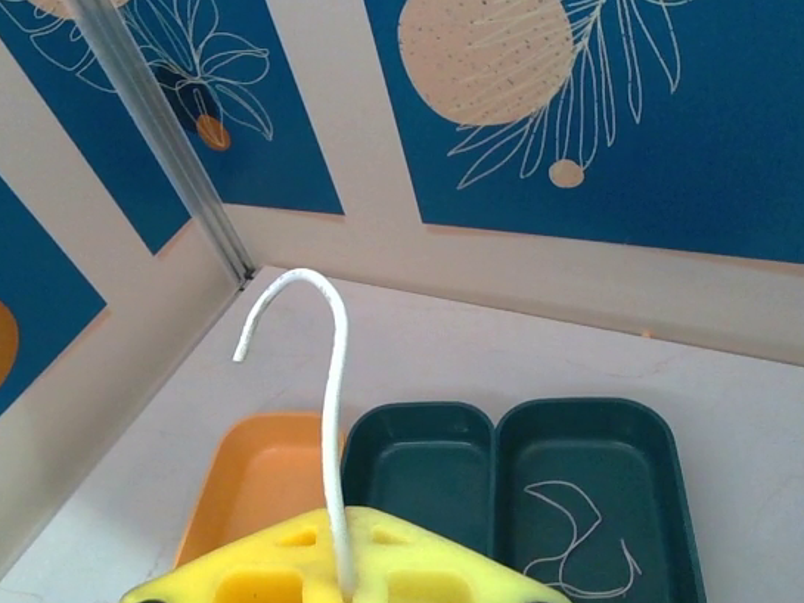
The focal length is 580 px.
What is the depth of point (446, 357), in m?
0.766
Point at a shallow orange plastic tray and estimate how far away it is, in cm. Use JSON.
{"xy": [263, 478], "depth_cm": 72.1}
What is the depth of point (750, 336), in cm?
63.1
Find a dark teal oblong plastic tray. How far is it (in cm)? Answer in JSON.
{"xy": [611, 447], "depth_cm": 60.8}
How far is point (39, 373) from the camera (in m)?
0.799
